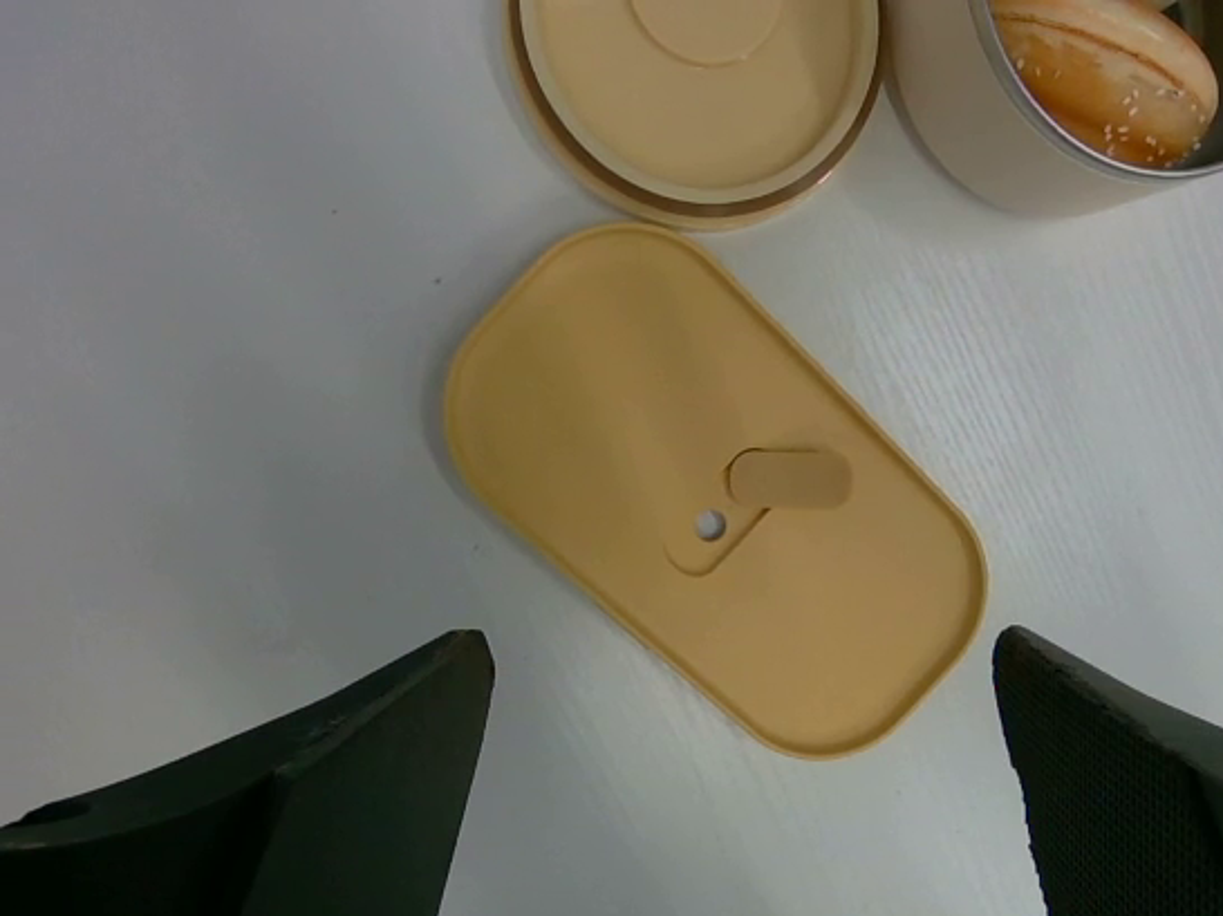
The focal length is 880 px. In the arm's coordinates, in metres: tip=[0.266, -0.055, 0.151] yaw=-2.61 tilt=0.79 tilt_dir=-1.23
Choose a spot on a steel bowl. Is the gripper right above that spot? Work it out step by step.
Steel bowl: at (964, 135)
Where the gripper would land: (663, 558)
Gap right in the picture ≈ 0.090 m
Gap up in the picture ≈ 0.127 m
Picture right, in the arm's axes = (cos(yaw), sin(yaw)) = (cos(-2.61), sin(-2.61)) = (-0.862, -0.507)
Picture up, in the arm's axes = (-sin(yaw), cos(yaw)) = (0.507, -0.862)
Move = gap right * picture right + gap up * picture up = 0.090 * (-0.862, -0.507) + 0.127 * (0.507, -0.862) = (-0.013, -0.155) m
New position = tip + move = (0.266, -0.055) + (-0.013, -0.155) = (0.253, -0.210) m
Distance to move = sqrt((-0.013)^2 + (-0.155)^2) = 0.156 m
Lined up (within 0.02 m)? 0.156 >= 0.02, so no
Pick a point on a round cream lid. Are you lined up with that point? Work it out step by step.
Round cream lid: at (691, 101)
Where the gripper would land: (663, 558)
Gap right in the picture ≈ 0.009 m
Gap up in the picture ≈ 0.138 m
Picture right, in the arm's axes = (cos(yaw), sin(yaw)) = (cos(-2.61), sin(-2.61)) = (-0.862, -0.507)
Picture up, in the arm's axes = (-sin(yaw), cos(yaw)) = (0.507, -0.862)
Move = gap right * picture right + gap up * picture up = 0.009 * (-0.862, -0.507) + 0.138 * (0.507, -0.862) = (0.062, -0.124) m
New position = tip + move = (0.266, -0.055) + (0.062, -0.124) = (0.328, -0.179) m
Distance to move = sqrt(0.062^2 + (-0.124)^2) = 0.139 m
Lined up (within 0.02 m)? 0.139 >= 0.02, so no
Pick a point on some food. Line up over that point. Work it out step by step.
Food: at (1109, 68)
Where the gripper would land: (663, 558)
Gap right in the picture ≈ 0.117 m
Gap up in the picture ≈ 0.135 m
Picture right, in the arm's axes = (cos(yaw), sin(yaw)) = (cos(-2.61), sin(-2.61)) = (-0.862, -0.507)
Picture up, in the arm's axes = (-sin(yaw), cos(yaw)) = (0.507, -0.862)
Move = gap right * picture right + gap up * picture up = 0.117 * (-0.862, -0.507) + 0.135 * (0.507, -0.862) = (-0.032, -0.176) m
New position = tip + move = (0.266, -0.055) + (-0.032, -0.176) = (0.234, -0.231) m
Distance to move = sqrt((-0.032)^2 + (-0.176)^2) = 0.179 m
Lined up before moving (within 0.02 m)? 0.179 >= 0.02, so no
